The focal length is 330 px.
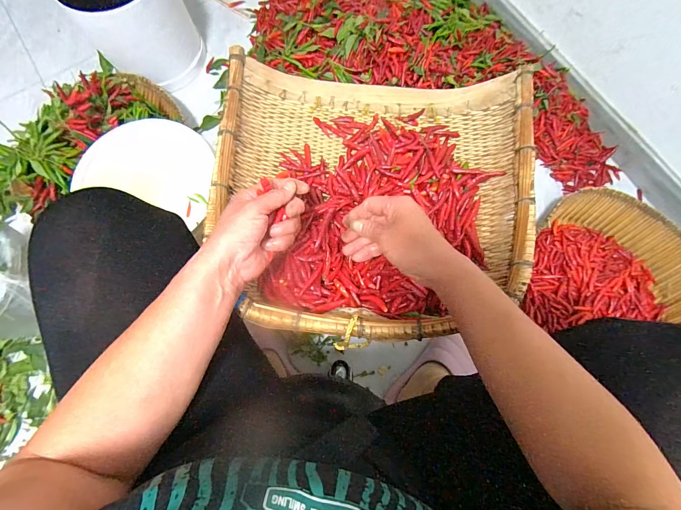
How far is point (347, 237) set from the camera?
0.427 meters

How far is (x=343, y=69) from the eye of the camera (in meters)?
0.789

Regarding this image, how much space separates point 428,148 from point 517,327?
0.318 metres

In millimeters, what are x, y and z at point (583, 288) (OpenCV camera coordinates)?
(507, 69, 698)

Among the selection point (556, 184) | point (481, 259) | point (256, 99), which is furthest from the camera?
point (556, 184)

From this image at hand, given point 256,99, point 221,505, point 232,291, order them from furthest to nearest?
1. point 256,99
2. point 232,291
3. point 221,505

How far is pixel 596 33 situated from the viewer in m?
0.777

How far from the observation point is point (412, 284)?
436 mm

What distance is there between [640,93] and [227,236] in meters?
0.996

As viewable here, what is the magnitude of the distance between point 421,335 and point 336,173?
0.271 meters

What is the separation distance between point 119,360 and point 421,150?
17.86 inches

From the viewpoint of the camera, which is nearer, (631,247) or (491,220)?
(491,220)

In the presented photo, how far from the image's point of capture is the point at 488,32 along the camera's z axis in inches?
33.92

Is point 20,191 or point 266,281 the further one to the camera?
point 20,191

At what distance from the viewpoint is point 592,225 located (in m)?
0.761

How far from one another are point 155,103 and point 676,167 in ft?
4.144

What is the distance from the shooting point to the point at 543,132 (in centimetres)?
82.6

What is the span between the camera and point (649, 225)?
73.1 cm

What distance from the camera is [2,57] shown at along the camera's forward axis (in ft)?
3.099

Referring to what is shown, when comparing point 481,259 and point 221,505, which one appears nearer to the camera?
point 221,505

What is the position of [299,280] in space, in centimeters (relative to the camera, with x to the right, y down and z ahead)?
(-5.4, 3.4, 44.1)

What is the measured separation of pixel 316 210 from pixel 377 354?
15.13 inches

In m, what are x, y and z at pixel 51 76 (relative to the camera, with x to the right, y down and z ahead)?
(-0.809, -0.500, 0.935)
